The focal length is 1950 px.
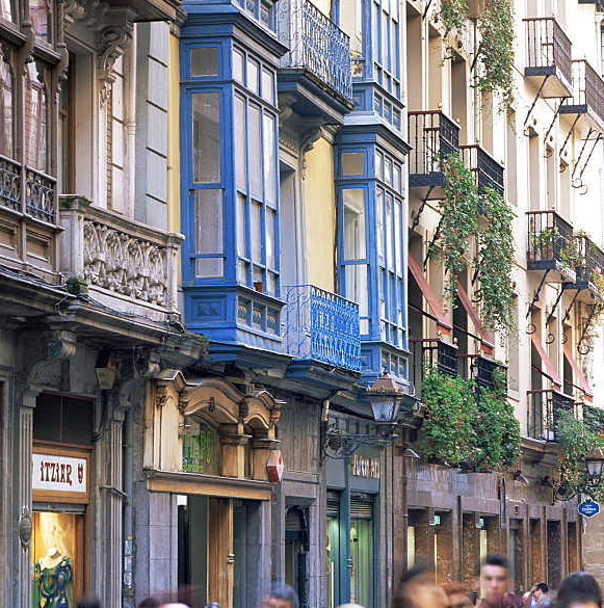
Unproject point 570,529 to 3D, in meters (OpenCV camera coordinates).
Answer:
(6.56, 5.51, 47.78)

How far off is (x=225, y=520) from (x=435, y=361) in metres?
9.44

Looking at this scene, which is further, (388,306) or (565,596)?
(388,306)

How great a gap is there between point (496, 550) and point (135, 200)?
18.2 metres

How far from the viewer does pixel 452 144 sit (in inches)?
1382

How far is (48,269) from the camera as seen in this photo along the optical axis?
18.7 m

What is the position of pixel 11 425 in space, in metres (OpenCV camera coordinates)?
(-2.86, 1.20, 19.22)

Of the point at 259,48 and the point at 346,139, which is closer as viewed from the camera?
the point at 259,48

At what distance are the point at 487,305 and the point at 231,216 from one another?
13.7 meters

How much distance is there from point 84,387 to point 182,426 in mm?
2636

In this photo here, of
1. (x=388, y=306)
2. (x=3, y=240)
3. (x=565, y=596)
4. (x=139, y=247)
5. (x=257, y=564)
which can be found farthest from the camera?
(x=388, y=306)

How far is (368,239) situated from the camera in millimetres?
29691

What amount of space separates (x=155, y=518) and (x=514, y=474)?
19.1 m

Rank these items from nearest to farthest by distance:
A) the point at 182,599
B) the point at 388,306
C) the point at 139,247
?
the point at 182,599, the point at 139,247, the point at 388,306

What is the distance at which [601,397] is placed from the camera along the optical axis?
52854 mm

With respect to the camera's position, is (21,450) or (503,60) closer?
(21,450)

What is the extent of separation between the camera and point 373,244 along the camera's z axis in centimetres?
2963

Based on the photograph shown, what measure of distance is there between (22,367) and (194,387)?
4.09 metres

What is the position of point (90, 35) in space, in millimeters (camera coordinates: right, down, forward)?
(-2303, -2926, 21145)

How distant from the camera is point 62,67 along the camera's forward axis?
19.4 m

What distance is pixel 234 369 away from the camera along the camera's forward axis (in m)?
24.5

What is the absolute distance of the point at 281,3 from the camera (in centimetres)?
2657

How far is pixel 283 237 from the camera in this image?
27.5 metres
